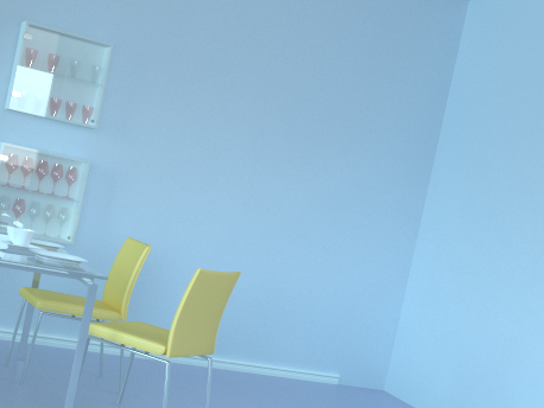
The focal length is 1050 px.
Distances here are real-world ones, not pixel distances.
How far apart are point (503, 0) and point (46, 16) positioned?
8.47ft

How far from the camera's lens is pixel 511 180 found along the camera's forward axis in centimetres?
565

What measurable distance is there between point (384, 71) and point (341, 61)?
289 millimetres

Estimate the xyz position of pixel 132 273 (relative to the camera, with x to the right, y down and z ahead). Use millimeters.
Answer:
(-633, 320, 4875)

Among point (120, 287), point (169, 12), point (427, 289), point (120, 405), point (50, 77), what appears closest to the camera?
point (120, 405)

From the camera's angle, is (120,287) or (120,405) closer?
(120,405)

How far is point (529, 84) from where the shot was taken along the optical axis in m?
5.69

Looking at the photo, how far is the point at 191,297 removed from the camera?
4.16 meters

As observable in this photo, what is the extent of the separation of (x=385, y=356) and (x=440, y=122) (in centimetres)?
150

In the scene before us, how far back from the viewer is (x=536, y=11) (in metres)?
5.82

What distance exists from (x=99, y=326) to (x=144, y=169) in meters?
1.76

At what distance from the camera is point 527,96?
5.67m

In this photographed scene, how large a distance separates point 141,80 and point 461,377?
7.84 feet

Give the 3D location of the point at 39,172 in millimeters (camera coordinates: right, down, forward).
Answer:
(-1181, -156, 5541)

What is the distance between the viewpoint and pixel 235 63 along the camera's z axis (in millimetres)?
6043

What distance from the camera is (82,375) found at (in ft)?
16.9

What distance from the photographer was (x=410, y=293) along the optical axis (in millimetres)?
6494

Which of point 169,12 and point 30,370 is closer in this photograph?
point 30,370

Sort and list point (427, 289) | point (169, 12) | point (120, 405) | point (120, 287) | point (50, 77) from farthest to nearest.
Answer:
point (427, 289) > point (169, 12) > point (50, 77) > point (120, 287) > point (120, 405)

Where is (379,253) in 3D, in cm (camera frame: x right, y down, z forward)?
(66, 30, 647)

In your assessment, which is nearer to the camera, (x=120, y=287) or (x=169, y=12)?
(x=120, y=287)

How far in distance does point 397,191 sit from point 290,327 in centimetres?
107

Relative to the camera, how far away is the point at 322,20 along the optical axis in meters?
6.21
